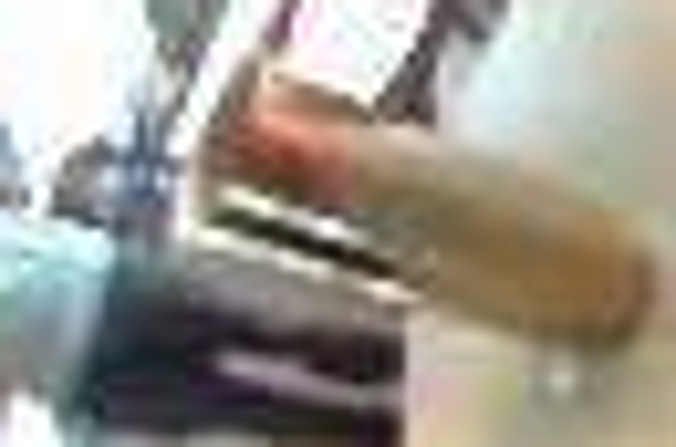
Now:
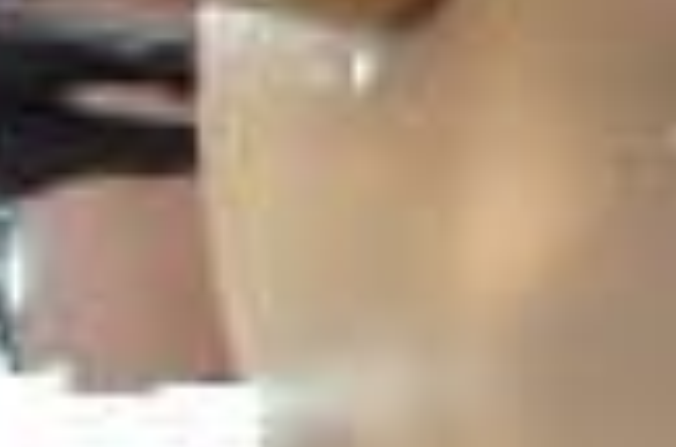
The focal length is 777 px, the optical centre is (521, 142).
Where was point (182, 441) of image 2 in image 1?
out of view
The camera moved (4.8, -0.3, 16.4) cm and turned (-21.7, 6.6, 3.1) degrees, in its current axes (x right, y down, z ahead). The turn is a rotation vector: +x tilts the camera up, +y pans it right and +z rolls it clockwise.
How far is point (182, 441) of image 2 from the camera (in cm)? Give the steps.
In image 1: out of view, so can't triangulate
Estimated depth ≈ 43.6 cm
